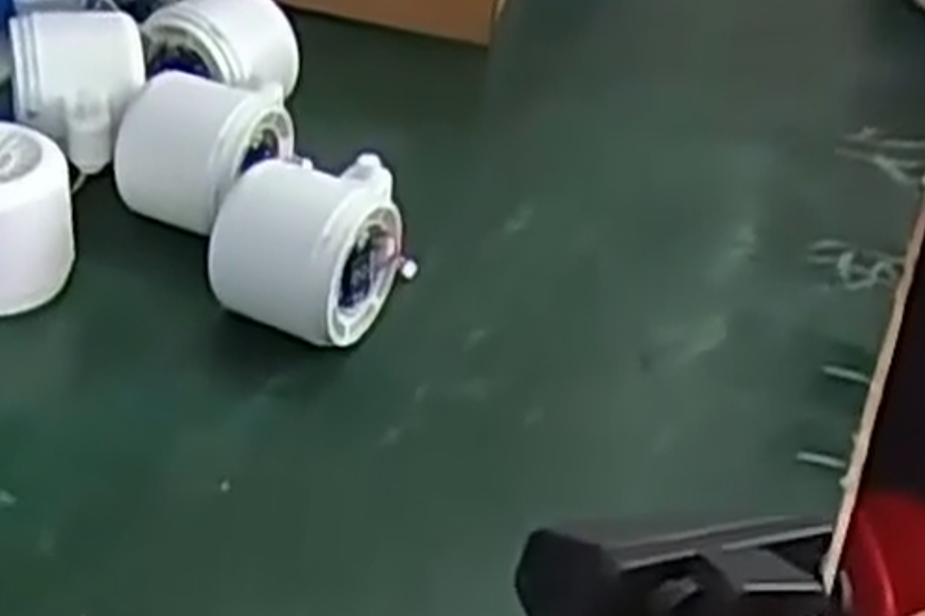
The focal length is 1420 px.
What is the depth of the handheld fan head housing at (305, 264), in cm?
52.0
